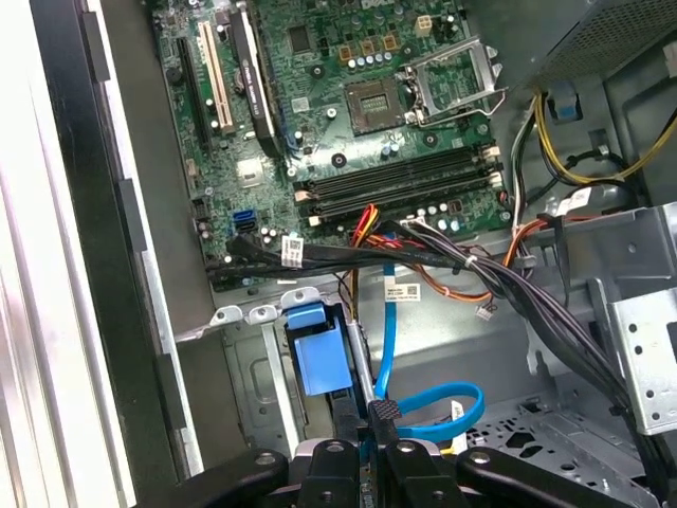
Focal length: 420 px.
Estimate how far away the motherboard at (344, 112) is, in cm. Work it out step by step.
True size ≈ 24.6 cm
Edges: (181, 147), (494, 81)
Size in pixels = √((494 - 181)² + (147 - 81)²) = 320 px
Depth = focal length · true size / size in pixels = 420 · 24.6 / 320 = 32.3 cm
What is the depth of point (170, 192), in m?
0.28
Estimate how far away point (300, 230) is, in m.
0.33
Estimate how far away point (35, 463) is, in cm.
33.8
